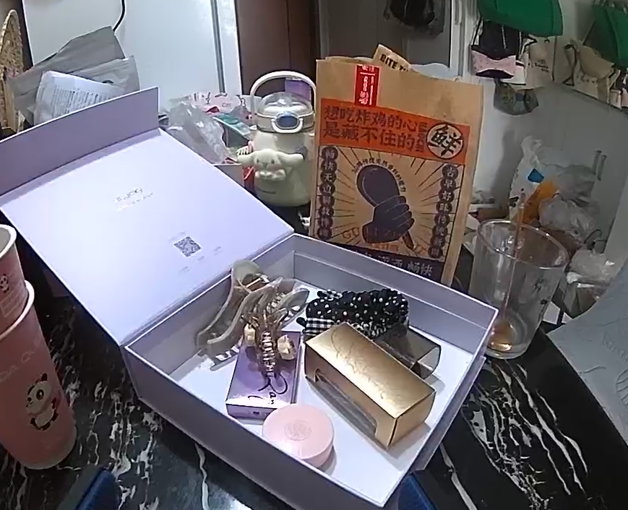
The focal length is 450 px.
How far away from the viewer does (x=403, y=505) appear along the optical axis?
0.337 feet

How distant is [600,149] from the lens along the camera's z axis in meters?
1.874

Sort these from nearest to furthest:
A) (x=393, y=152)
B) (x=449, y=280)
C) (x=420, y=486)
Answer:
(x=420, y=486), (x=393, y=152), (x=449, y=280)

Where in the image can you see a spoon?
(504, 330)

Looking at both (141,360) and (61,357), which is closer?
(141,360)

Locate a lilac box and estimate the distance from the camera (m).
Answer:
(255, 442), 0.248 m

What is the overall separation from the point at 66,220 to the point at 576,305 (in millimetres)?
1681

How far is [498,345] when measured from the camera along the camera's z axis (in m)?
0.379

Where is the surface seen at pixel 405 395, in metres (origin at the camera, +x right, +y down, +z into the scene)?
(0.066, 0.095, 0.295)

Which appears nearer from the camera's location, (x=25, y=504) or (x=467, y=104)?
(x=25, y=504)

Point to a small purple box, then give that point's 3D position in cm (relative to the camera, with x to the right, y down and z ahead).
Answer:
[258,388], at (-4.2, 10.1, 32.5)

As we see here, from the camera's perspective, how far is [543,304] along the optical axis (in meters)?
0.352

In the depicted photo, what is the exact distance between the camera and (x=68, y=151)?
0.412 metres

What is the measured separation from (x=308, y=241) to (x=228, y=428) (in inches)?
9.25

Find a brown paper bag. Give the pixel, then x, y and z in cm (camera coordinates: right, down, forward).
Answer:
(394,167), at (7.6, -8.4, 41.2)

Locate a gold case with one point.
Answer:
(366,381)

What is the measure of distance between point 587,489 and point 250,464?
267 millimetres

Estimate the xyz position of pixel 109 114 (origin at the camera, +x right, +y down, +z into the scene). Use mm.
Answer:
(-217, -167, 441)

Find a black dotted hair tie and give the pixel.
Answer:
[353, 310]

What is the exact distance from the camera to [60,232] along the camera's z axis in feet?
1.161

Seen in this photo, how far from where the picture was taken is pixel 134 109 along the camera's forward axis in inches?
18.43

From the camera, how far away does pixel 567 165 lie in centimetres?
196.6

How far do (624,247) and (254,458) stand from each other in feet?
5.888
